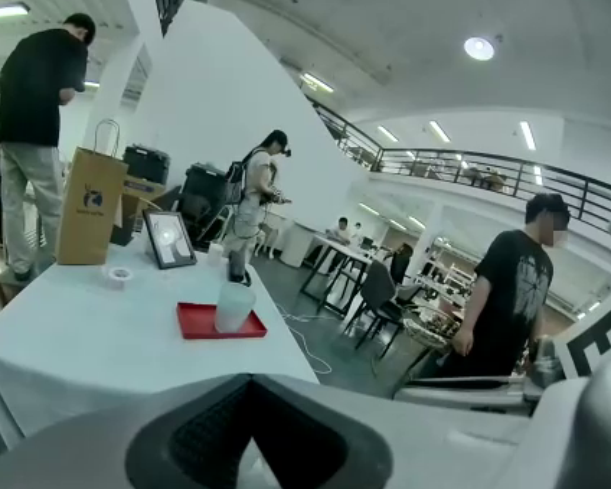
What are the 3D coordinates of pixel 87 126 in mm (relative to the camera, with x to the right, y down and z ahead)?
(-1593, -1007, 1048)

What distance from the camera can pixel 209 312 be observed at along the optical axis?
0.324 metres

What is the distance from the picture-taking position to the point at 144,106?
5.408ft

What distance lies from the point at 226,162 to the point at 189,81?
3.204 feet

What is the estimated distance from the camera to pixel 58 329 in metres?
0.132

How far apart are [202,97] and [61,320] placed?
2.529 meters

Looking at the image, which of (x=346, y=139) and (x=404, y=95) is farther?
(x=346, y=139)

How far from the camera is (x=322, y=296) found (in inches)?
82.15

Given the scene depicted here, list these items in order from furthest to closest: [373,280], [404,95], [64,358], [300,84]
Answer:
[300,84]
[404,95]
[373,280]
[64,358]

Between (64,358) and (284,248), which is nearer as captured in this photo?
(64,358)

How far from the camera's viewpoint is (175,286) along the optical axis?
35.1cm

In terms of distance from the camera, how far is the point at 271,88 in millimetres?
2216

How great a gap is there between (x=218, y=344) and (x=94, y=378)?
0.170 m

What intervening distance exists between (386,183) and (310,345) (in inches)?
135.99

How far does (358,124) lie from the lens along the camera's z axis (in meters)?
4.011

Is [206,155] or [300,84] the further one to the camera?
[300,84]

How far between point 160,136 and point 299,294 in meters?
2.100

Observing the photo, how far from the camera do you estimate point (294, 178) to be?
8.661ft

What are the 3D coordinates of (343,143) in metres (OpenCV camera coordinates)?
(0.739, -1.824, 3.920)

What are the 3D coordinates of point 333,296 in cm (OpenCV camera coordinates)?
(28.9, 50.9, 216.1)

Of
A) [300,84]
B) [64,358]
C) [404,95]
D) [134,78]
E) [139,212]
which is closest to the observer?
[64,358]

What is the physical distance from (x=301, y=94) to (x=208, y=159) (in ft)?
4.479

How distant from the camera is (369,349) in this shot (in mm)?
1530
